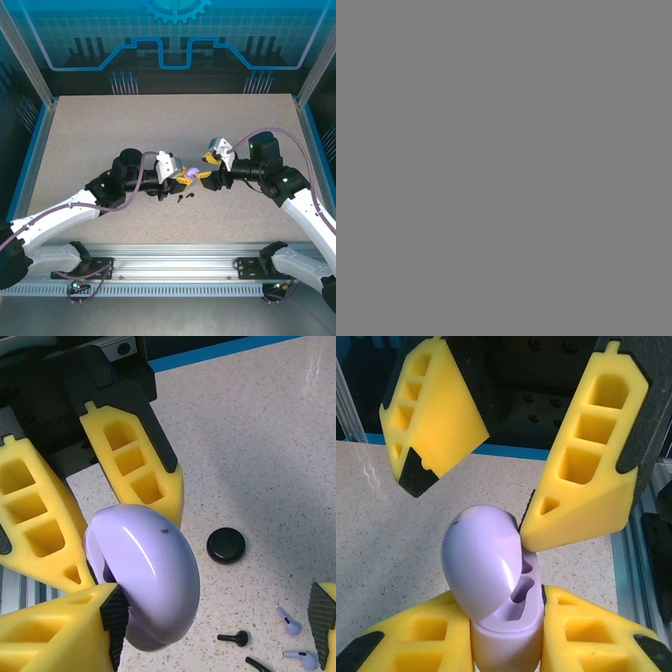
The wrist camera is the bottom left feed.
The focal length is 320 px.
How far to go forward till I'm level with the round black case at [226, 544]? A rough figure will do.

Something like 10 inches.

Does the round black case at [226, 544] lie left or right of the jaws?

Should be right.

